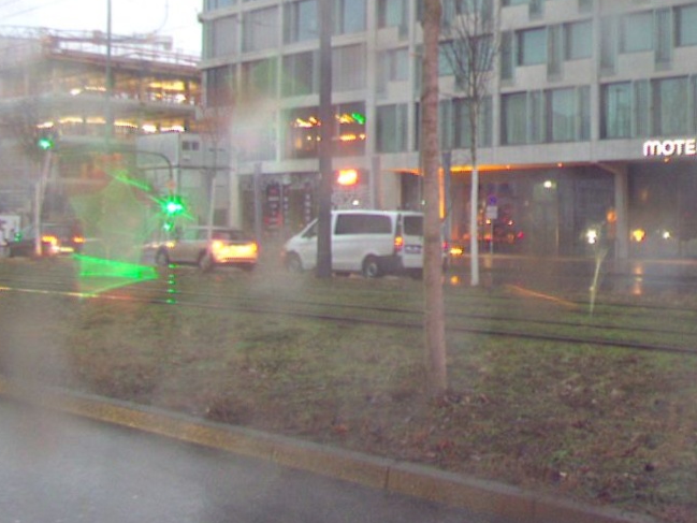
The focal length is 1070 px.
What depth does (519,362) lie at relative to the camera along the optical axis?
9577mm

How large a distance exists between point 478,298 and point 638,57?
28.0 metres

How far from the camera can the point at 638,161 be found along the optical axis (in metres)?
43.1

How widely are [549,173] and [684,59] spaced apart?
988cm

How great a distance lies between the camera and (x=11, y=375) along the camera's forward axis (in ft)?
31.0

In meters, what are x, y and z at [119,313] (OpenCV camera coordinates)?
(-3.25, 0.70, 16.35)

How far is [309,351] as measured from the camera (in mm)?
11059

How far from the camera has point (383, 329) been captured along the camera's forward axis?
1289 cm

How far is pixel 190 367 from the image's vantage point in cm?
998

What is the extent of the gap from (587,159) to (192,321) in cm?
3294

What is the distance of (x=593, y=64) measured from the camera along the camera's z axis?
44718 millimetres

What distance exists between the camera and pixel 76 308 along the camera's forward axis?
678 inches

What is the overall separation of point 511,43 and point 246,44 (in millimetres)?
47484

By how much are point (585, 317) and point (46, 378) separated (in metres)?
7.69

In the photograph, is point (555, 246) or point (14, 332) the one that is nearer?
point (14, 332)

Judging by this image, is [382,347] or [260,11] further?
[260,11]

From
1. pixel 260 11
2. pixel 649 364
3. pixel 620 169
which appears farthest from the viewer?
pixel 260 11

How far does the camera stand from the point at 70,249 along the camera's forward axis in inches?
1653

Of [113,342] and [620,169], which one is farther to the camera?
[620,169]

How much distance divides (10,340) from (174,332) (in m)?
1.93

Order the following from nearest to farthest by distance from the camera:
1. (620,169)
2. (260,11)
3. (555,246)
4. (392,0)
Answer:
(620,169), (555,246), (392,0), (260,11)

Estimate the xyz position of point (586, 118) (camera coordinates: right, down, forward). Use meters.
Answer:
(10.31, -5.94, 45.02)

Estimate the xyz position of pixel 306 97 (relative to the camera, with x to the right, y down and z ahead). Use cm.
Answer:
(-229, -938, 6334)
